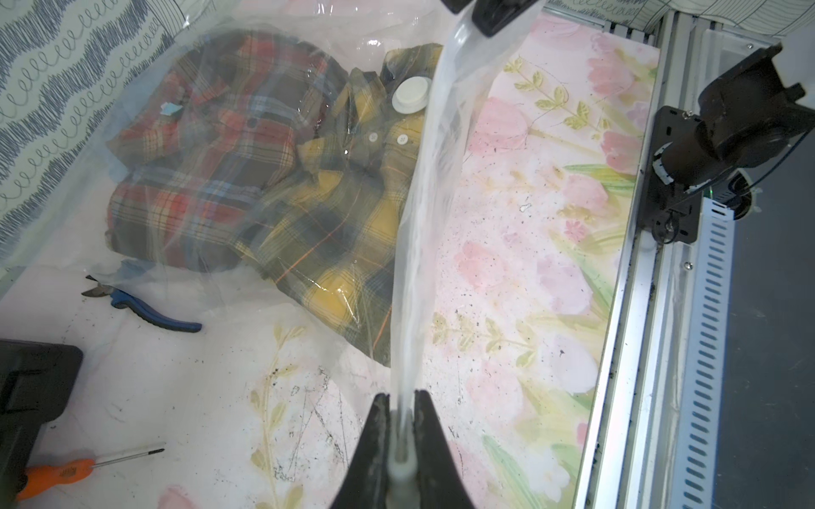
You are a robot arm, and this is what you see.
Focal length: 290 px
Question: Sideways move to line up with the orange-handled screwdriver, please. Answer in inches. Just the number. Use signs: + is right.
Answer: -13.3

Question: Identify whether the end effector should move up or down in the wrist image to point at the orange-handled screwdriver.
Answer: down

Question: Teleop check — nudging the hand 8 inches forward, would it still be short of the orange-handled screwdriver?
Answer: No.

